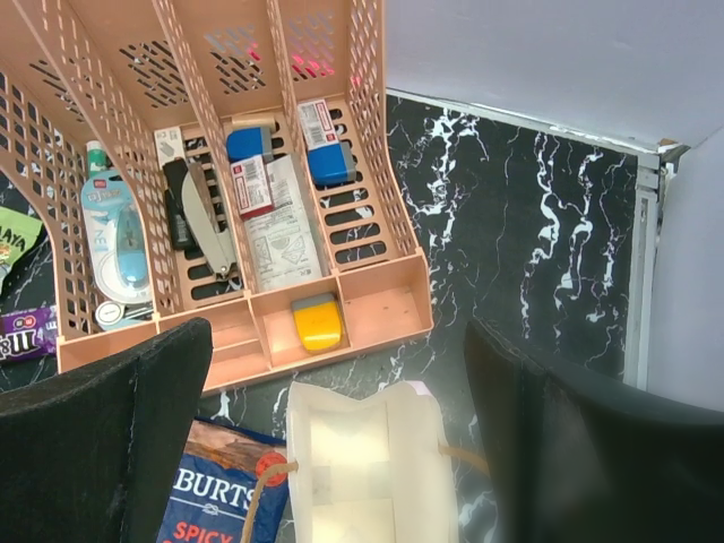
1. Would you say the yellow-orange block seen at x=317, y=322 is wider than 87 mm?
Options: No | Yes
No
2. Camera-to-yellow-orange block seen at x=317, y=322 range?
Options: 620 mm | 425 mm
425 mm
